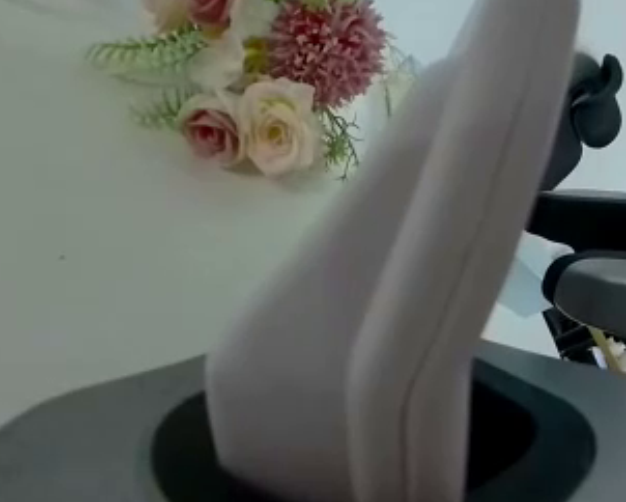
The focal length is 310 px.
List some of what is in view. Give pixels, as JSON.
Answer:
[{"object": "calculator", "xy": [428, 254]}]

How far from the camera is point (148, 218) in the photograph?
0.127 m

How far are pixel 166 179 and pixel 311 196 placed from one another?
0.302 feet

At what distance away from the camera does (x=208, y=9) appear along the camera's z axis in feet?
0.371

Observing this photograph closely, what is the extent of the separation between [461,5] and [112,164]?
1.810ft

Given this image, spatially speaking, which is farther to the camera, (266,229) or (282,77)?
(266,229)

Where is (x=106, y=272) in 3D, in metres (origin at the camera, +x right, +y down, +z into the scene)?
(-0.074, 0.010, 0.107)

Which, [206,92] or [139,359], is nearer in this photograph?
[139,359]

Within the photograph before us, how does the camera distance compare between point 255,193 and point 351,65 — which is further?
point 255,193

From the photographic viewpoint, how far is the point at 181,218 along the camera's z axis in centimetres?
13.7

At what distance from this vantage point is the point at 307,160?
0.141 m

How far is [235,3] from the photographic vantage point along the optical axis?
112 millimetres

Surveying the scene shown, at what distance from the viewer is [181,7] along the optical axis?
0.116m

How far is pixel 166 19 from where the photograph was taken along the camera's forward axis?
0.402ft

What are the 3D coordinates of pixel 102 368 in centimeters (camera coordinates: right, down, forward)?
(-6.8, 4.0, 9.5)

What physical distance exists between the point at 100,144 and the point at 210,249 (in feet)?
0.223

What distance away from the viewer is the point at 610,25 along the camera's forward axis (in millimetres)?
375

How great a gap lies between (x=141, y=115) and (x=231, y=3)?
0.070 metres
